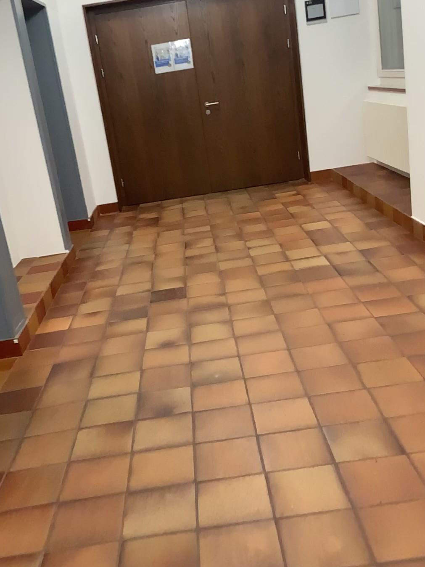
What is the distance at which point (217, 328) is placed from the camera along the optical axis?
12.2ft

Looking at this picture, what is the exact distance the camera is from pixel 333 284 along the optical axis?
414 centimetres

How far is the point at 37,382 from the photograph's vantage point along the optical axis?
11.1ft

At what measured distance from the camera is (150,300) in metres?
4.32

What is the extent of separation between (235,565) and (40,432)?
1.22m

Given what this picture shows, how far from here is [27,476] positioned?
256cm

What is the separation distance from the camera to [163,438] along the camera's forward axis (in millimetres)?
2705

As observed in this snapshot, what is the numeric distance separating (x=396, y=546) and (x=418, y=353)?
1.28 metres

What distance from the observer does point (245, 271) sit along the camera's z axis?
4620 millimetres

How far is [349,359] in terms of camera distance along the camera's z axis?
3.14 meters

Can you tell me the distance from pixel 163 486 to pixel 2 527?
56 cm

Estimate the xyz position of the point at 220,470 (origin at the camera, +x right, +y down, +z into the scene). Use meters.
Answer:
(0.03, 0.68, 2.44)

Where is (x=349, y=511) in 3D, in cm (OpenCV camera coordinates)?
(43, 71, 214)

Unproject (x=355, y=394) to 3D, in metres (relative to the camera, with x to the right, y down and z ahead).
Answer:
(0.59, 0.46, 2.82)

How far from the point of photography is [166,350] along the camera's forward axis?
11.6 ft
